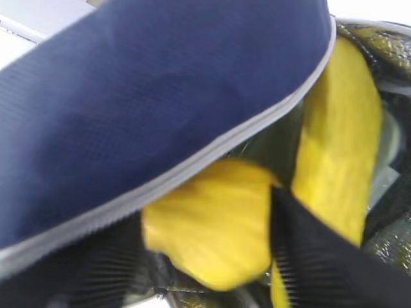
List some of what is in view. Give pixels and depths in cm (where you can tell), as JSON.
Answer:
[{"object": "yellow pear", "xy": [212, 225]}, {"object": "banana", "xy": [340, 140], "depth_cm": 16.2}, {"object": "lunch box", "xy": [388, 151]}]

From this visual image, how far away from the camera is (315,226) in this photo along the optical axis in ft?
0.290

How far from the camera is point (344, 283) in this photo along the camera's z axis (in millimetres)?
68

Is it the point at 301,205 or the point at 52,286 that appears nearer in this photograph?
the point at 52,286

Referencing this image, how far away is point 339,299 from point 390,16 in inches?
10.13

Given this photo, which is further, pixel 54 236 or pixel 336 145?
pixel 336 145

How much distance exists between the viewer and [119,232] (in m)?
0.099

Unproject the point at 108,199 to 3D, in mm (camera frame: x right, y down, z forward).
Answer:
(-24, 14, 78)

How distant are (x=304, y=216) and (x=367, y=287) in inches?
1.31

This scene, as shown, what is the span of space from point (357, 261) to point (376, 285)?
0.034 ft

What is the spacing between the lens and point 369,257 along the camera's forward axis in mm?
74

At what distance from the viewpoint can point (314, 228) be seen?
3.44 inches

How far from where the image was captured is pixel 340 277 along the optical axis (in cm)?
6.9

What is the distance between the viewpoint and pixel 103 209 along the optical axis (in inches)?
3.09

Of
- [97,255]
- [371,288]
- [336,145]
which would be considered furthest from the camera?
[336,145]

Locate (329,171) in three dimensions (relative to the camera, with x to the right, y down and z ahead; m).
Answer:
(0.062, 0.015, 0.161)

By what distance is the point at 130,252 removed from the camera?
112 millimetres
